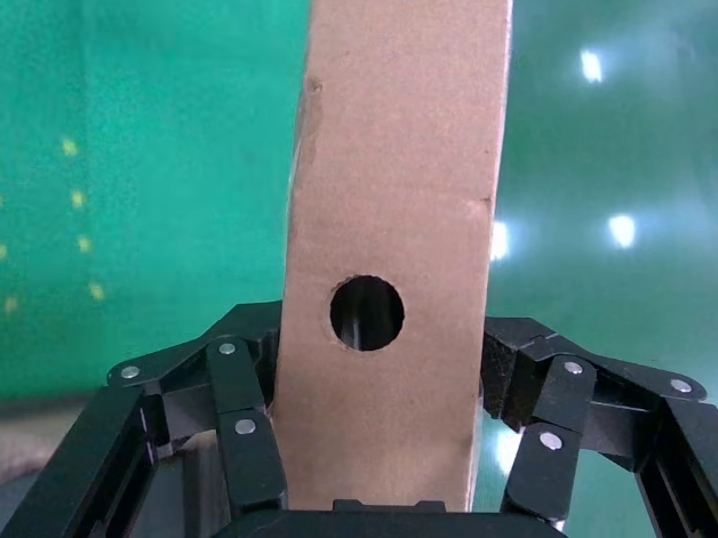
How far into the scene is the surface at column 512, row 298, counting from the camera?
A) 7 inches B) 57 inches C) 29 inches D) 14 inches
C)
Would the surface at column 225, row 170 be farther from the viewpoint than the surface at column 712, row 198?
A) Yes B) No
B)
Determine whether the surface at column 663, row 320 is positioned farther from the camera than the surface at column 149, row 144.
A) Yes B) No
A)
Next, the distance between the surface at column 712, row 198 and the surface at column 512, row 298.
A) 20 inches B) 30 inches
A)
need distance the surface at column 225, row 170 to the surface at column 149, row 144
A) 3 inches B) 6 inches
A)
